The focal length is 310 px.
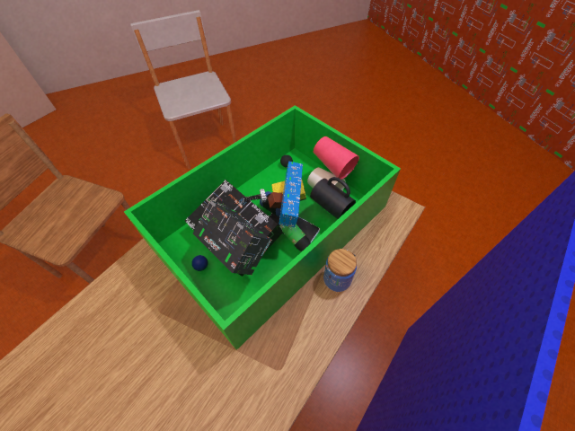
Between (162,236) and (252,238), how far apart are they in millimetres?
368

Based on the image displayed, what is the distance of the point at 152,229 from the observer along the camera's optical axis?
33.79 inches

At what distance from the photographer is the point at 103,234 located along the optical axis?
78.62 inches

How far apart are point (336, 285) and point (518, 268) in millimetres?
390

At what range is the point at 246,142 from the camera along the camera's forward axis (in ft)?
3.040

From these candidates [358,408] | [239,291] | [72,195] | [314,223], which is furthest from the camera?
[72,195]

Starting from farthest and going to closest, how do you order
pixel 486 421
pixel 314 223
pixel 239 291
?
pixel 314 223 → pixel 239 291 → pixel 486 421

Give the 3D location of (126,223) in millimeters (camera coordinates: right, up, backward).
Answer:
(-1057, -50, -2047)

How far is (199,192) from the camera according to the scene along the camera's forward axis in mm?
909

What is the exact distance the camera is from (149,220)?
2.728 feet

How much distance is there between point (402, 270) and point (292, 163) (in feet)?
4.096

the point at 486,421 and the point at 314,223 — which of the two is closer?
the point at 486,421

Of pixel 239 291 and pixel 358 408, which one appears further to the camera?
pixel 358 408

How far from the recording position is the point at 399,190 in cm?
217.1

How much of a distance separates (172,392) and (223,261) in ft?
1.009

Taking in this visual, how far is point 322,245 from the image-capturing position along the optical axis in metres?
0.737

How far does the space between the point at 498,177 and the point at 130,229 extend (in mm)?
2552

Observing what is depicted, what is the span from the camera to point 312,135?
1.014 metres

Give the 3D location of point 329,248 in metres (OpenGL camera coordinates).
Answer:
(0.106, -0.084, -0.796)

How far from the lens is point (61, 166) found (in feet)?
7.734

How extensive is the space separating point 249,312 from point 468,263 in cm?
165.7

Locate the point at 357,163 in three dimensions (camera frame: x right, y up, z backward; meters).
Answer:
(0.209, 0.155, -0.938)

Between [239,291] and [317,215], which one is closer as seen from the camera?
[239,291]
